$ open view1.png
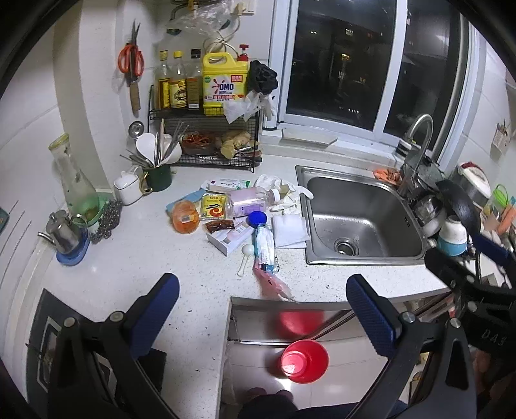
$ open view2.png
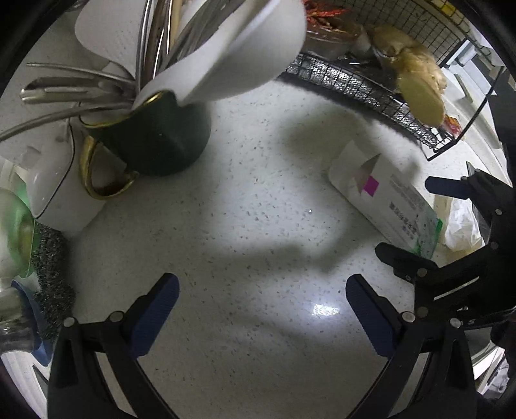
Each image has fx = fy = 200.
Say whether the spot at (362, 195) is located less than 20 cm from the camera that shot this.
Yes.
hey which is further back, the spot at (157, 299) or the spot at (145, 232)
The spot at (145, 232).
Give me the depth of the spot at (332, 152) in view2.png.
15.2 cm.
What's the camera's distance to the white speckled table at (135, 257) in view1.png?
36.3 cm.
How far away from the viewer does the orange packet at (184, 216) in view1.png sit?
39.7 cm.
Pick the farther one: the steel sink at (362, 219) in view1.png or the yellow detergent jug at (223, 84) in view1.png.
The steel sink.
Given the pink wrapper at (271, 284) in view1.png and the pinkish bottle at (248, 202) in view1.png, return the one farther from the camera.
The pinkish bottle.
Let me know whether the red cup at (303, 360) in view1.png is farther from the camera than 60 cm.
Yes.
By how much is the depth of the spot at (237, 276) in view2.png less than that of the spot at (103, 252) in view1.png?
23.0 cm.
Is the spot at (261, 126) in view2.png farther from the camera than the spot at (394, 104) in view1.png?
No.
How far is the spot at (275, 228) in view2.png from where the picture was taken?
13.5 cm.
